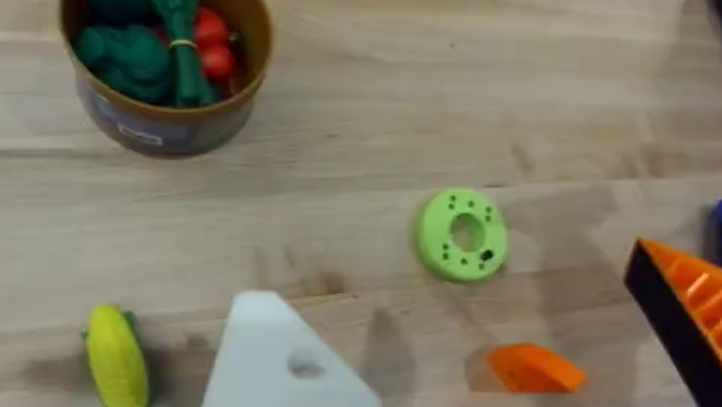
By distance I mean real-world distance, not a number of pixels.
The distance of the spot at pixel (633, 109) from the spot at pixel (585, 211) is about 16.5cm.
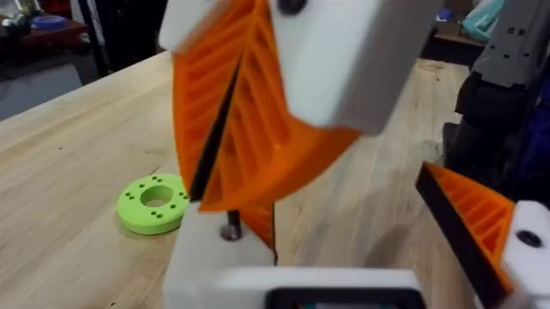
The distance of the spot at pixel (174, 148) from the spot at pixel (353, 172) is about 27.6cm.
